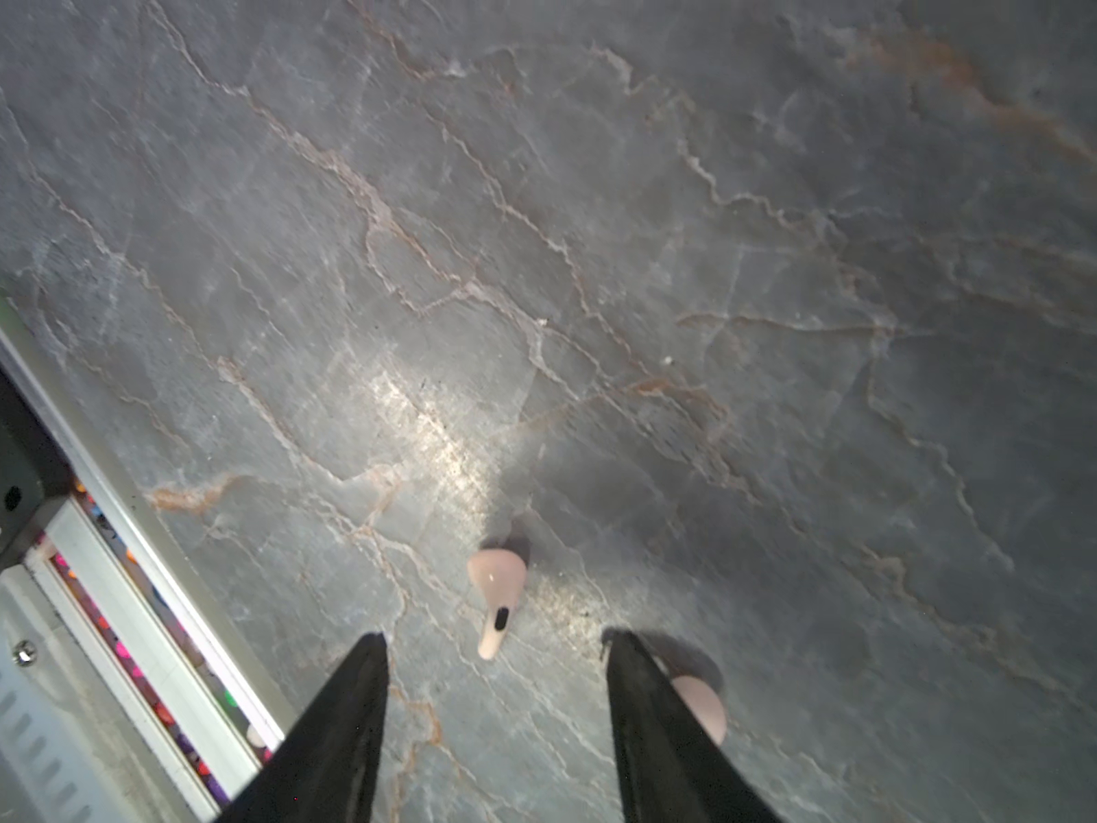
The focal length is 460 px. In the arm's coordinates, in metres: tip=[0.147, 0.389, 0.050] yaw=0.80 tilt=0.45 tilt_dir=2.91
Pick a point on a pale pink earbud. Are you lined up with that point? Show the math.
Pale pink earbud: at (711, 707)
Where the gripper would land: (527, 582)
Gap right in the image: about 0.049 m
Gap up in the image: about -0.025 m
Image right, in the arm's axes = (cos(yaw), sin(yaw)) = (cos(0.80), sin(0.80)) = (0.697, 0.717)
Image up, in the arm's axes = (-sin(yaw), cos(yaw)) = (-0.717, 0.697)
Move = gap right * image right + gap up * image up = 0.049 * (0.697, 0.717) + (-0.025) * (-0.717, 0.697) = (0.052, 0.018) m
New position = tip + move = (0.147, 0.389) + (0.052, 0.018) = (0.199, 0.407) m
Distance to move = sqrt(0.052^2 + 0.018^2) = 0.055 m
Lined up (within 0.02 m)? 0.055 >= 0.02, so no
